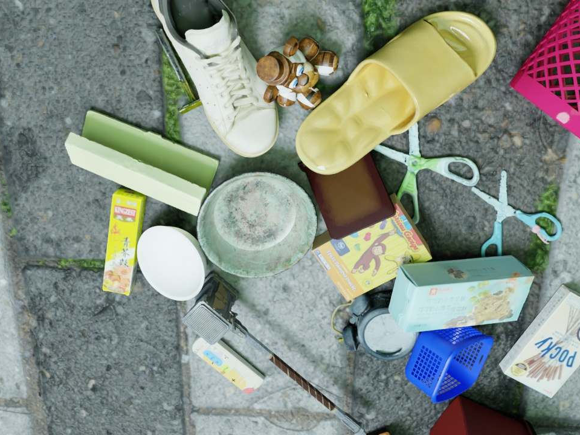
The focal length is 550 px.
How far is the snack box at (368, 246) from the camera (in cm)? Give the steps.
Edges: (328, 275), (416, 226)
Real span across the view ≈ 13.3 cm
Span in pixels = √((416 − 328)² + (275 − 226)²) = 101 px
Distance = focal length × real span / span in pixels = 550 × 13.3 / 101 = 72.4 cm
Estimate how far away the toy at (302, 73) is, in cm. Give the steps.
Edges: (256, 67), (337, 67)
Real span across the view ≈ 9.5 cm
Span in pixels = 337 − 256 = 81 px
Distance = focal length × real span / span in pixels = 550 × 9.5 / 81 = 64.5 cm
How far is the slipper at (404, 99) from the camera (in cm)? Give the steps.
Edges: (299, 157), (484, 22)
Real span across the view ≈ 26.8 cm
Span in pixels = √((484 − 299)² + (157 − 22)²) = 229 px
Distance = focal length × real span / span in pixels = 550 × 26.8 / 229 = 64.4 cm
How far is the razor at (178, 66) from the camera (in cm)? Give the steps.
Edges: (156, 29), (195, 108)
Real span across the view ≈ 11.1 cm
Span in pixels = √((195 − 156)² + (108 − 29)²) = 88 px
Distance = focal length × real span / span in pixels = 550 × 11.1 / 88 = 69.4 cm
